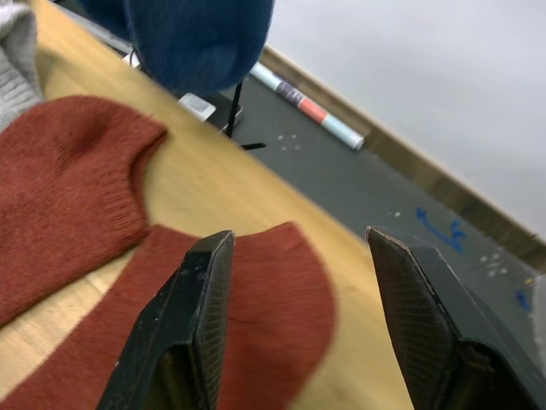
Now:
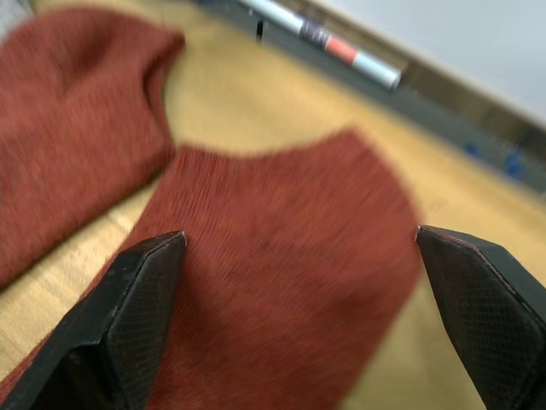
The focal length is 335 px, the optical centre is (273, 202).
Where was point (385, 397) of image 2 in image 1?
out of view
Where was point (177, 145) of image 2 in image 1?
[151, 224]
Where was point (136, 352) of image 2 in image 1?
on the gripper
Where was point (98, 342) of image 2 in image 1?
on the gripper
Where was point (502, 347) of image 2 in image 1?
on the gripper
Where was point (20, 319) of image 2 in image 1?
out of view
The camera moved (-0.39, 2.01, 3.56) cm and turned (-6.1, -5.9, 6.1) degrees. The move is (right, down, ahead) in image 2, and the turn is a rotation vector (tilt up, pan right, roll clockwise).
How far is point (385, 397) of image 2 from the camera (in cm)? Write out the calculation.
In image 1: out of view, so can't triangulate
Depth by eye ≈ 9.1 cm
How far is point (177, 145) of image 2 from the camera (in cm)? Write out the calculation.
In image 1: (151, 224)
Lens distortion: small
Without the rotation = (151, 224) rotated by (6.1, 5.9, -6.1) degrees = (190, 199)
Parallax in y = 199 - 145 = 54 px
Pixels from centre = 199 - 202 = -3 px
Depth = (focal length * move down - pixels from centre * move ahead) / parallax = (335 * 2.01 - (-3) * 3.56) / 54 = (673.35 - (-10.68)) / 54 = 684.03 / 54 = 12.7 cm
